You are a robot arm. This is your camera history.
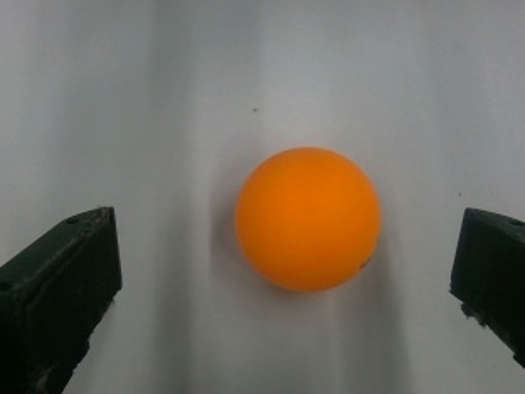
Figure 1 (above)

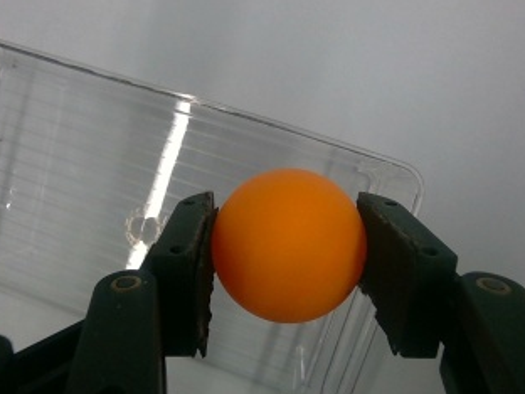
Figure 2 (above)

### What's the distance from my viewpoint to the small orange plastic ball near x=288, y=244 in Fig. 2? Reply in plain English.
7.9 centimeters from the camera.

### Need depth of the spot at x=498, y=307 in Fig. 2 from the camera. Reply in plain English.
6.2 centimeters.

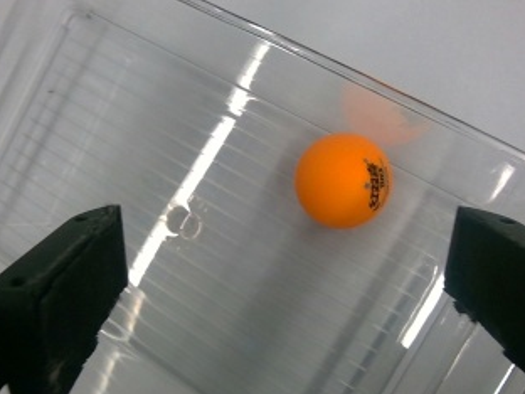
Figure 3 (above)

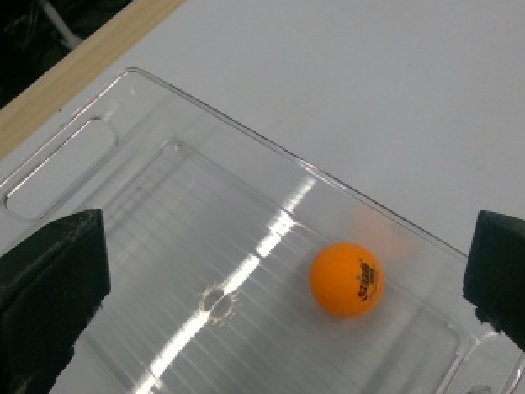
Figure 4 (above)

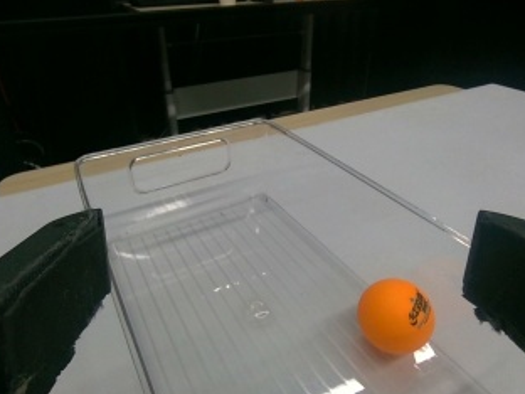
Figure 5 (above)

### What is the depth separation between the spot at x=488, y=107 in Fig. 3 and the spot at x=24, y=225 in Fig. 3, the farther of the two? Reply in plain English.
Roughly 3.6 centimeters farther from the camera.

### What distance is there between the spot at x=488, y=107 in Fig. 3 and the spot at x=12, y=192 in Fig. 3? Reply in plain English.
They're about 25.7 centimeters apart.

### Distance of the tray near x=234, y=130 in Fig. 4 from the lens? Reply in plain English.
Approximately 29.3 centimeters.

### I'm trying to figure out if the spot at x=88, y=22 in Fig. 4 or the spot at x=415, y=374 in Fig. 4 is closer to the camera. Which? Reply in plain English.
The spot at x=415, y=374 in Fig. 4 is closer to the camera.

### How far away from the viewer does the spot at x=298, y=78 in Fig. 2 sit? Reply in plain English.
I'd estimate 20.8 centimeters.

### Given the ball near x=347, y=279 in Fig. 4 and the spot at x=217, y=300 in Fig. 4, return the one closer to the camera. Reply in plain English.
The ball near x=347, y=279 in Fig. 4 sits closer.

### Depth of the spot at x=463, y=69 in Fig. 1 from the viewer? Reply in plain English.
14.0 centimeters or so.

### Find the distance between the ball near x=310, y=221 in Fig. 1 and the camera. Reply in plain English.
The depth is 8.9 centimeters.

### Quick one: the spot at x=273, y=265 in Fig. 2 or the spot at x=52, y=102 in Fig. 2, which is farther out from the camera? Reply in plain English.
That's the spot at x=52, y=102 in Fig. 2.

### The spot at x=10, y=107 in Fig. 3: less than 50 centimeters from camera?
yep

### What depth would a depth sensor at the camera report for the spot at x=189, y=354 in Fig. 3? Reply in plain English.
Roughly 18.7 centimeters.

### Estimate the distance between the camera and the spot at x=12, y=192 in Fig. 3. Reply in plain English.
That's 20.8 centimeters.

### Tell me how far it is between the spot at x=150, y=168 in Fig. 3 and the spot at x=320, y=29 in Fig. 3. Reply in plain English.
Looks like 11.4 centimeters.

